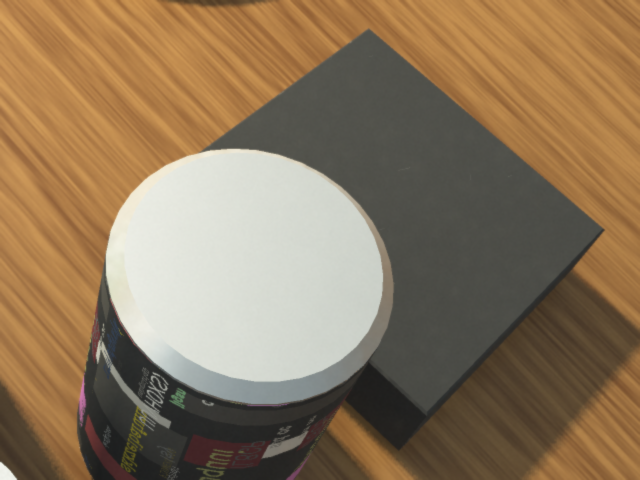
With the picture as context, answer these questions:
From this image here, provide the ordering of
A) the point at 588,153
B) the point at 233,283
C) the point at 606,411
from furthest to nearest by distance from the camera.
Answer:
the point at 588,153 > the point at 606,411 > the point at 233,283

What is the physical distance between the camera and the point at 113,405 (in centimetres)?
32.3

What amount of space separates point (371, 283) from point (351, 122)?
0.14m

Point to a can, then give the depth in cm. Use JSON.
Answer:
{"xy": [229, 320], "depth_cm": 29.3}

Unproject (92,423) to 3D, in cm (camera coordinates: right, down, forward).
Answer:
(-6.6, 5.3, 35.0)

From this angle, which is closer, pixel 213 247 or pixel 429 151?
pixel 213 247

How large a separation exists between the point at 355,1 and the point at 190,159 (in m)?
0.22

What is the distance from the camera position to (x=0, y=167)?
1.403 feet

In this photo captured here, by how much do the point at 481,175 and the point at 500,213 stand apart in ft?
0.05

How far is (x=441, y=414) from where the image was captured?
41.9 centimetres

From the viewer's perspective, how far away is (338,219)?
316 mm

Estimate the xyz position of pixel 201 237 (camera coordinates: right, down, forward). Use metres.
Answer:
(-0.030, -0.001, 0.303)

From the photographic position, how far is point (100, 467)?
1.182 ft

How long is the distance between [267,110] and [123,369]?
151mm

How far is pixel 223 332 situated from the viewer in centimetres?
29.1

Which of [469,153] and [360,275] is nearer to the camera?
[360,275]

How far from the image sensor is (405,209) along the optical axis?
421mm

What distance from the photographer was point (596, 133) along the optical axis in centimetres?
50.5
